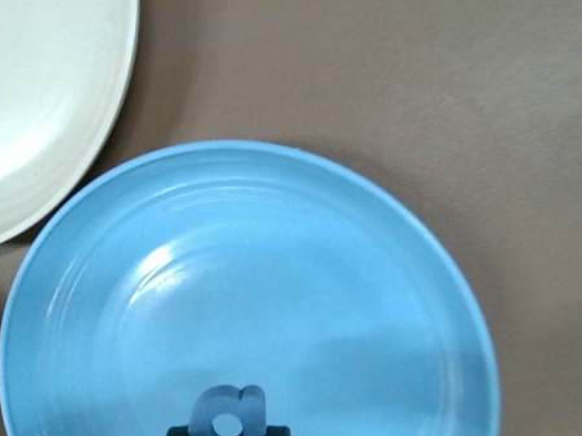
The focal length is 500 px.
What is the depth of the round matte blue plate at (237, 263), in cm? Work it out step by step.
Actual span ≈ 19.1 cm
Edges: (4, 318), (489, 341)
Span in the image = √((489 - 4)² + (341 - 318)²) = 486 px
Distance = focal length × actual span / span in the image = 500 × 19.1 / 486 = 19.7 cm
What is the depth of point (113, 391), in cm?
22.5
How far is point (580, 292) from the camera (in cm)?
19.0
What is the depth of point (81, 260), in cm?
21.0
